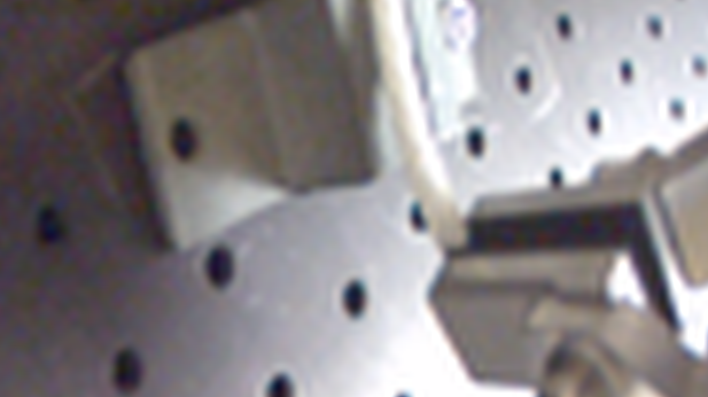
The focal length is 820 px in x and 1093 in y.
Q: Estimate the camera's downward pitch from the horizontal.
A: 50°.
